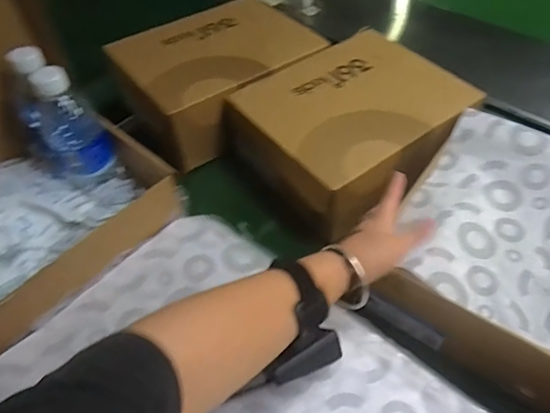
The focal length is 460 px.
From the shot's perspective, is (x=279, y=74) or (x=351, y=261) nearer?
(x=351, y=261)

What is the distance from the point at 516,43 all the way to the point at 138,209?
81.9 centimetres

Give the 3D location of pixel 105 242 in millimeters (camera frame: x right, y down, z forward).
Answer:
(-176, 38, 496)

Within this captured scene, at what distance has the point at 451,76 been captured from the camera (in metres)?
0.65

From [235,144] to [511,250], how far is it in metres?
0.41

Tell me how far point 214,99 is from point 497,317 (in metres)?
0.45

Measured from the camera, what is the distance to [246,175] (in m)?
0.70

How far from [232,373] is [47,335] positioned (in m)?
0.23

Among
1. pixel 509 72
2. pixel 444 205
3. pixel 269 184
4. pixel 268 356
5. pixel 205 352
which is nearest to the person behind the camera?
pixel 205 352

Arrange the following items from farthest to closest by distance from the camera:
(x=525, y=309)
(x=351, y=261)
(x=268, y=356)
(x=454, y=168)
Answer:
1. (x=454, y=168)
2. (x=525, y=309)
3. (x=351, y=261)
4. (x=268, y=356)

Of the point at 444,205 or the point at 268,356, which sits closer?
the point at 268,356

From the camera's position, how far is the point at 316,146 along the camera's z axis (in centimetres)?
58.2

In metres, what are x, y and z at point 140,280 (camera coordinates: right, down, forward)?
(-0.145, 0.080, 0.510)

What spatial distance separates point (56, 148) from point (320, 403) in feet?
1.36

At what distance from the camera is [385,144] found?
0.58m

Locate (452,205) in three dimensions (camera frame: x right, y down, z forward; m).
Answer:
(0.213, -0.002, 0.537)

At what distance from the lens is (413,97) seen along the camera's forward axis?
63.0cm

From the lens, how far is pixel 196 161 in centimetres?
71.4

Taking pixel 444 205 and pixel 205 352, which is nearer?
pixel 205 352

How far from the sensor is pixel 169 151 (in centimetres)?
69.5

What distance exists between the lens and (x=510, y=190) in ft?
1.82

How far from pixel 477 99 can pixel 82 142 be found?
1.681ft

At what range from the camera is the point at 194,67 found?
678 mm
